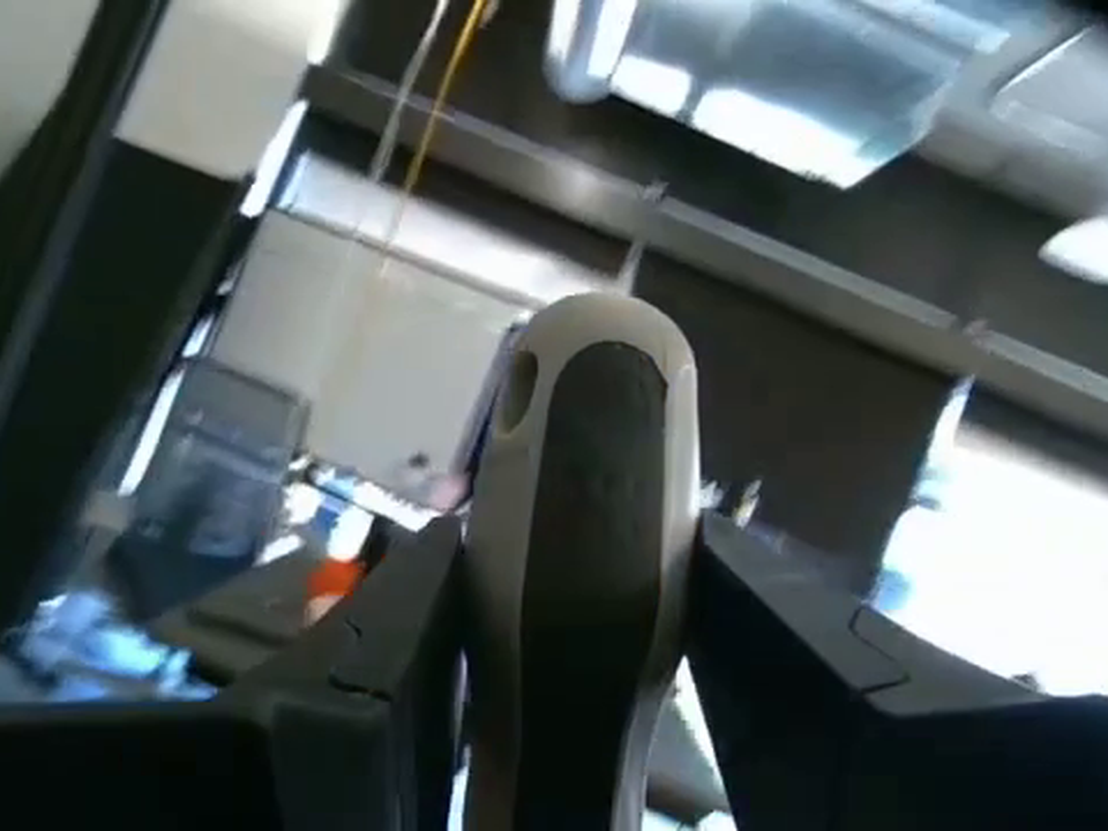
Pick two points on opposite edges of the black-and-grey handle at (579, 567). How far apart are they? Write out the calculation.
Actual size ~ 2.6 cm
Endpoints: (469, 552), (682, 582)
Size in pixels = sqrt((682 - 469)**2 + (582 - 552)**2) = 215 px
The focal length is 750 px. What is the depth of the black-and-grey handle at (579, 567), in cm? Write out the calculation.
Distance from the camera = focal length * actual size / size in pixels = 750 * 2.6 / 215 = 9.1 cm
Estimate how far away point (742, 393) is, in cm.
337.6
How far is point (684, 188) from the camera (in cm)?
332.6
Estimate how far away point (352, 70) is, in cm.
323.3
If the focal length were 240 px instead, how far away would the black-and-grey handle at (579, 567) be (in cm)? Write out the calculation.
Distance from the camera = focal length * actual size / size in pixels = 240 * 2.6 / 215 = 2.9 cm
